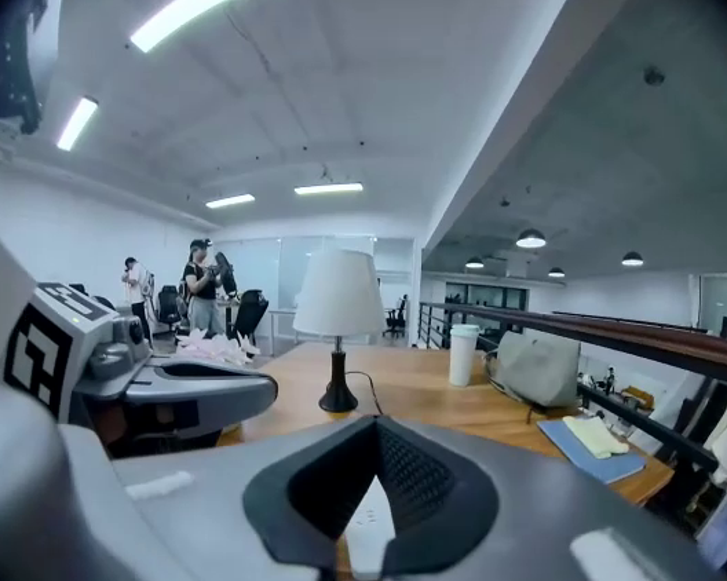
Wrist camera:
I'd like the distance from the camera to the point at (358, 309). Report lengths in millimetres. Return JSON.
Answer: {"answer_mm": 393}
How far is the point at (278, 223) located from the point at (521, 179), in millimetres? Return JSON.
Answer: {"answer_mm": 4833}
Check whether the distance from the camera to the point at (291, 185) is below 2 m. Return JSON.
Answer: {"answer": false}
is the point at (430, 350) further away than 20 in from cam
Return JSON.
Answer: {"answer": true}
